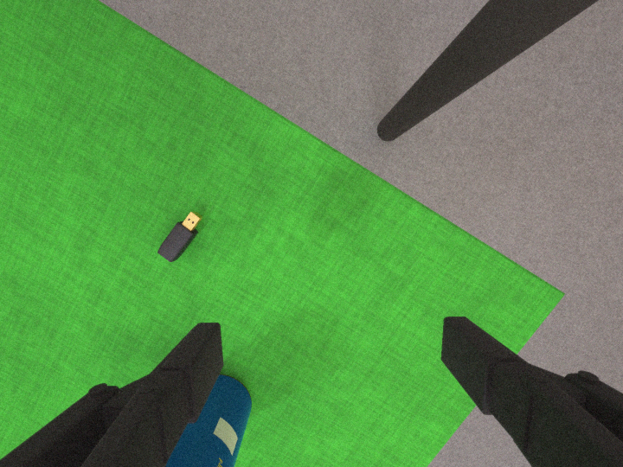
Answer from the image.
### How far away from the viewer does pixel (199, 314) sit?
Depth: 213 millimetres.

### What's the z-distance of the plug @ (180, 237) from the camera?
193 millimetres.

### Give me the range from the camera to pixel (122, 131).
That's 193 millimetres.

### is the camera less than 600 millimetres away from pixel (562, 9)
yes

### Estimate, in the real 3D scene, the distance from the plug @ (180, 237) to pixel (122, 131).
I get 89 millimetres.

